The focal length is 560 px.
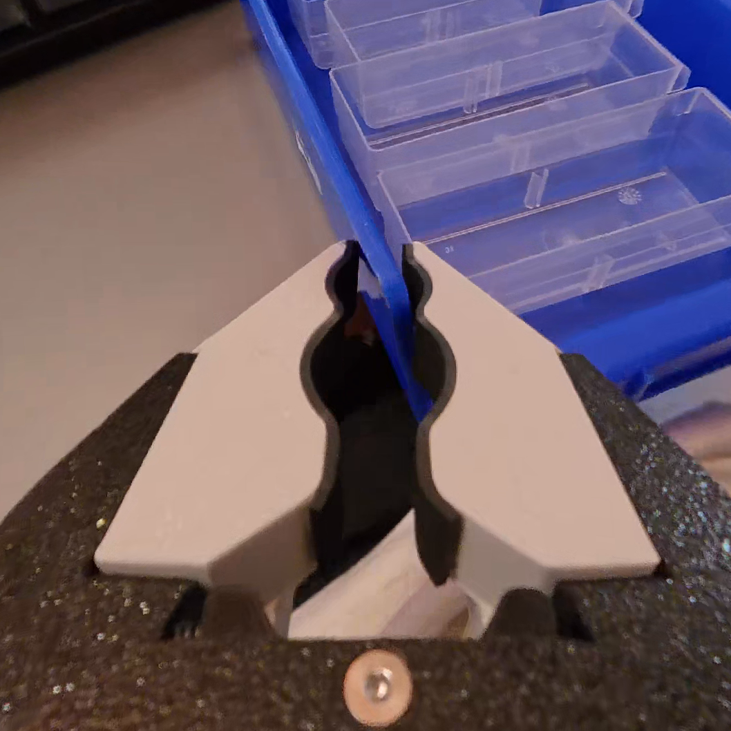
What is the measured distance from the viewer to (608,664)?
5.5 cm

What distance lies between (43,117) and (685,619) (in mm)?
344

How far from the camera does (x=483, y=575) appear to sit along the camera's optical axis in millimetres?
72

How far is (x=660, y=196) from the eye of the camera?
0.227 m

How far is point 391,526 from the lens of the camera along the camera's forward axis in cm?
23.1

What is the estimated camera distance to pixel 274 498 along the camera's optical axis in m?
0.074

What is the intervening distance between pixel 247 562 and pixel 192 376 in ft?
0.116

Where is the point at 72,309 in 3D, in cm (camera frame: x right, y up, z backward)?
(-12.0, 2.4, -23.1)

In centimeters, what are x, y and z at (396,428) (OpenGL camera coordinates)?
(1.3, -2.5, -24.1)

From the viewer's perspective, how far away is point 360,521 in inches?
9.13

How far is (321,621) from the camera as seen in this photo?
21.5cm

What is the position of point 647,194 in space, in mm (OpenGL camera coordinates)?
(121, 74, -228)

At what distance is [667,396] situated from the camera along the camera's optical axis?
22.8cm

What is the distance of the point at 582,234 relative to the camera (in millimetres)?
221
